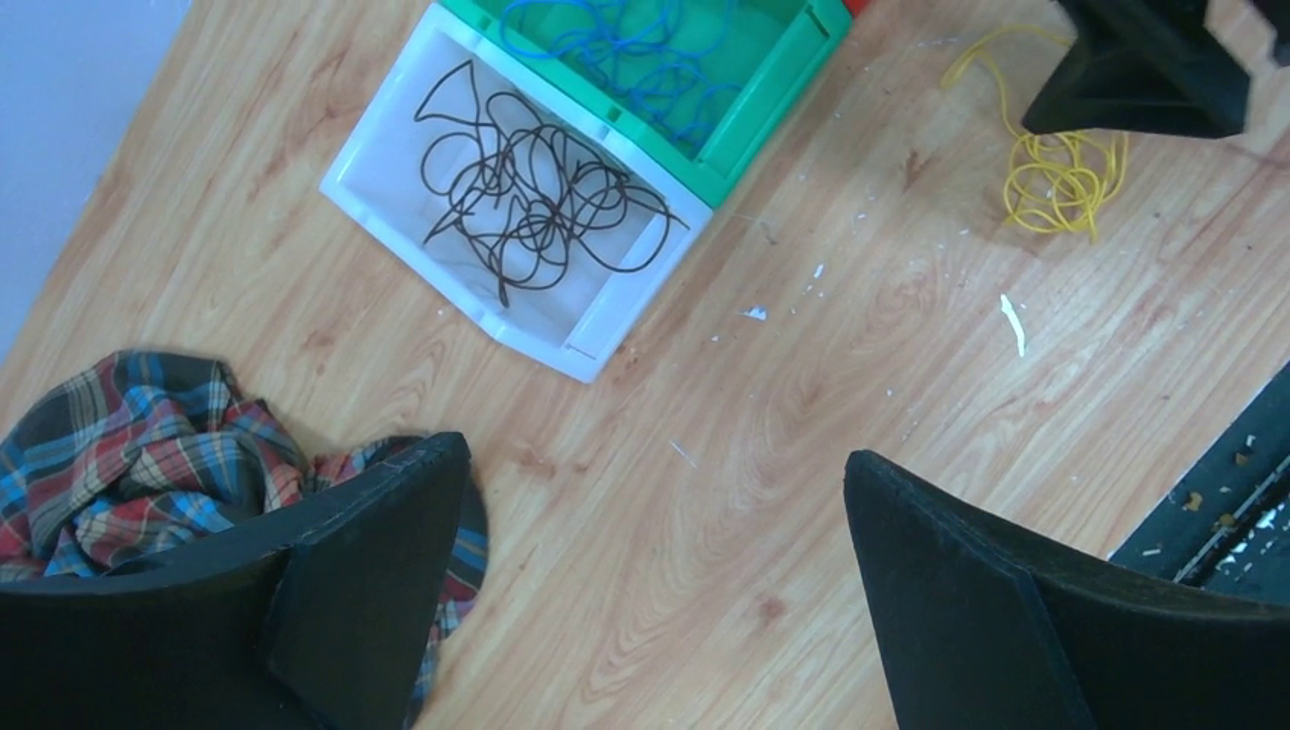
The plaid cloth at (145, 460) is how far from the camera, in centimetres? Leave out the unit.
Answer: 41.5
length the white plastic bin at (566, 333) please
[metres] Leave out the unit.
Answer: 0.185
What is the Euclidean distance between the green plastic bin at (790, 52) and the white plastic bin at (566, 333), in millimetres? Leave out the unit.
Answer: 196
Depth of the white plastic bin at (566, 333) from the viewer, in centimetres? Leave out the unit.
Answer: 39.4
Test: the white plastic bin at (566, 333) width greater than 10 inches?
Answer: no
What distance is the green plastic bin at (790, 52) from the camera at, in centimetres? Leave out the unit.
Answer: 33.4
